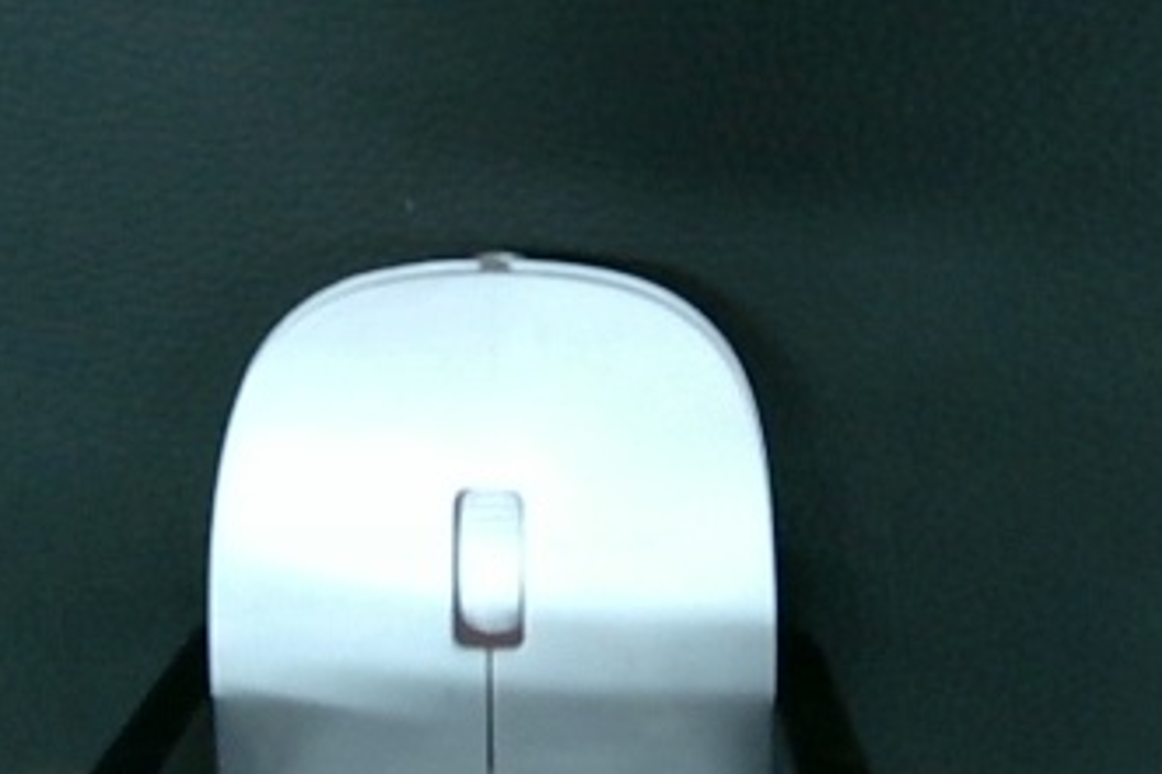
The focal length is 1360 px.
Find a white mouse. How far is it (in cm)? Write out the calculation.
Pixel: (495, 621)
Edge pixels: (211, 656), (771, 656)
Span in the image = 771 − 211 = 560 px
Actual span ≈ 5.5 cm
Distance = focal length × actual span / span in the image = 1360 × 5.5 / 560 = 13.4 cm
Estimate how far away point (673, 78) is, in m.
0.139
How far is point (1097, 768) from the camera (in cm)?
15.5
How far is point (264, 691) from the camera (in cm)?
13.4
